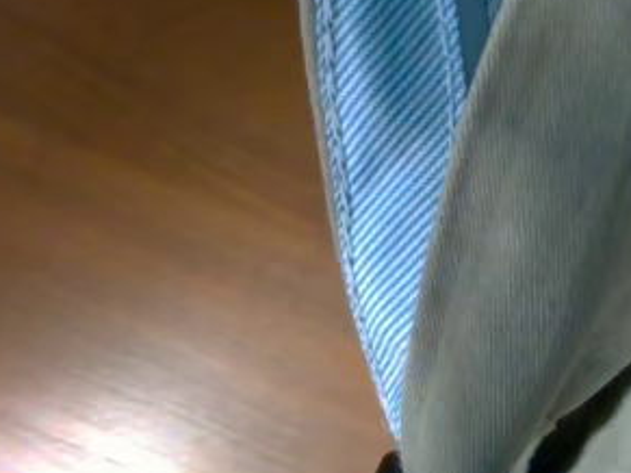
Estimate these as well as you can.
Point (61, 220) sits 511 mm from the camera.
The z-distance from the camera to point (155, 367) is 482 mm.
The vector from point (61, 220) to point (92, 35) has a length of 125 mm.
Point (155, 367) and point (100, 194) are 120 mm apart.
